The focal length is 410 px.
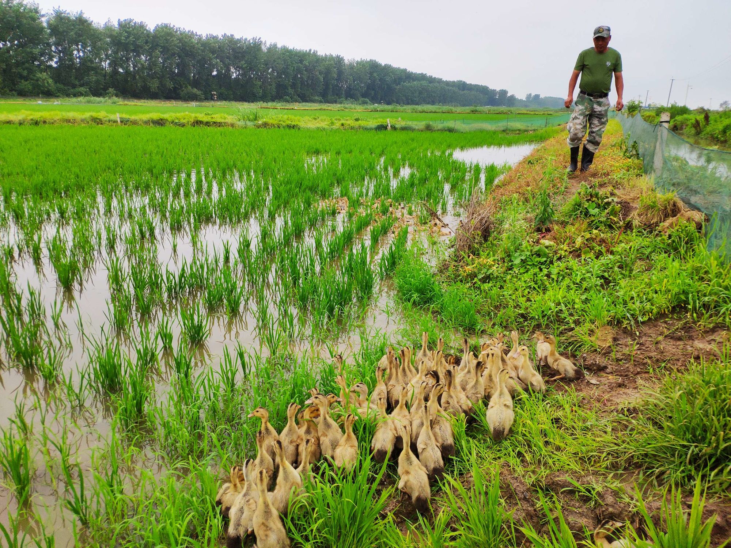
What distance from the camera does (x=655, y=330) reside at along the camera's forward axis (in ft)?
9.76

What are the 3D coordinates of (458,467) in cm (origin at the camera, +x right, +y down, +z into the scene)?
(47, 97, 205)

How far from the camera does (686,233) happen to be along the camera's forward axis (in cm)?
393

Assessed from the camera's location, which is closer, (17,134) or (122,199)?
(122,199)

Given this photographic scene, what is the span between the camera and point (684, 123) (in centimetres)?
1141

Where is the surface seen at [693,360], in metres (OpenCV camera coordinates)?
(2.00, 0.52, 2.48)

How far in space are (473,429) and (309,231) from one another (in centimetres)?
385

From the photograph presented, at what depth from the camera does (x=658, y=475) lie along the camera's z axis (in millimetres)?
1843

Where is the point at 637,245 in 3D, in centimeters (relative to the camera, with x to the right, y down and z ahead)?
(271, -28, 406)

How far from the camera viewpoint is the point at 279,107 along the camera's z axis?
131 feet

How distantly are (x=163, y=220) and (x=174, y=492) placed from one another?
464cm

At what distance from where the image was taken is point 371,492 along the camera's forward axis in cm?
167

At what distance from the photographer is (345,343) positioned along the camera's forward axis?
3.30 m

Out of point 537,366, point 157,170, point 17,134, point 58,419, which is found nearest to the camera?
point 58,419

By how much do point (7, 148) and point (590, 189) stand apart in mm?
11815

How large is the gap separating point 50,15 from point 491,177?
61977 mm

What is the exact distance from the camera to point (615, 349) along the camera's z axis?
9.44 ft

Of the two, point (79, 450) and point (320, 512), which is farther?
point (79, 450)

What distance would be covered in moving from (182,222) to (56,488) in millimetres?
4256

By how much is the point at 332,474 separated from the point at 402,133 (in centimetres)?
1888

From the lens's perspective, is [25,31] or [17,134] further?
[25,31]

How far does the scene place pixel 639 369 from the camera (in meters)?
2.62

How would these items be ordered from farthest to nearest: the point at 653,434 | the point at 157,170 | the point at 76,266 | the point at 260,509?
the point at 157,170
the point at 76,266
the point at 653,434
the point at 260,509
